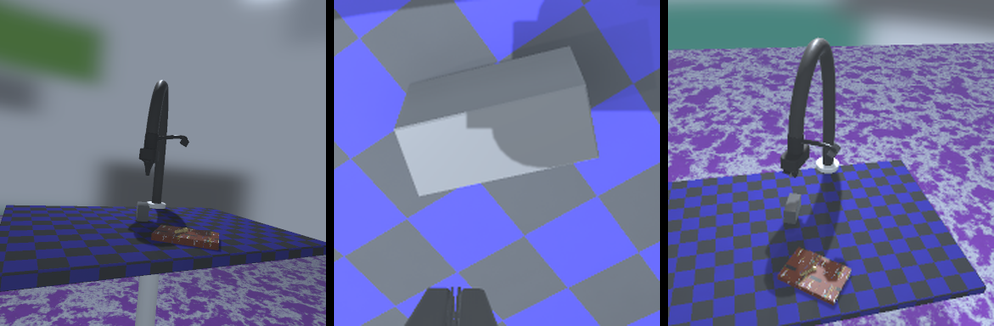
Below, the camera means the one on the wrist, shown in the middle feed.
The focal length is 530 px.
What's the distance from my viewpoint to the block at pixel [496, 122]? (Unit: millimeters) 240 millimeters
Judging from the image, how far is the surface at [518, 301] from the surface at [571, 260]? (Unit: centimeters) 4.9 centimeters
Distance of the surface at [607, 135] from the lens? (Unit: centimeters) 30.6 centimeters
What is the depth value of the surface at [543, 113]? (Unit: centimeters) 23.8 centimeters
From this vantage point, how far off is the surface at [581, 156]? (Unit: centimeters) 25.0 centimeters
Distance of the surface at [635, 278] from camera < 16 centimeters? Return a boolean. false
